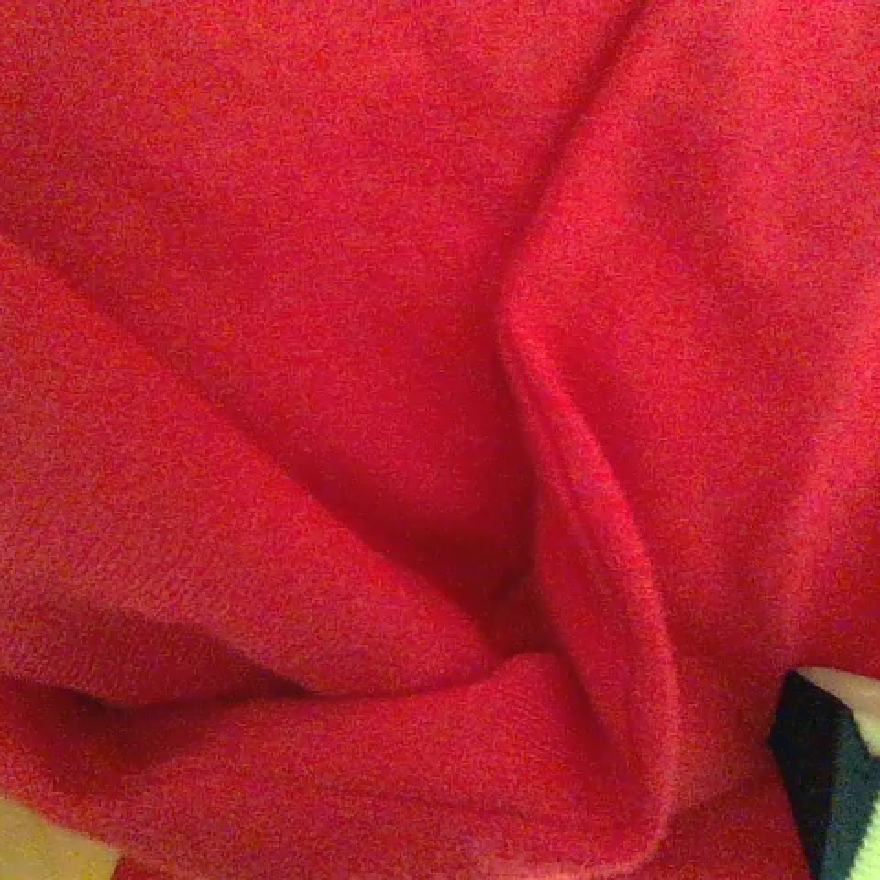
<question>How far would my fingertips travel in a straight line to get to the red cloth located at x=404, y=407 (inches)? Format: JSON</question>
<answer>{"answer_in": 1.6}</answer>
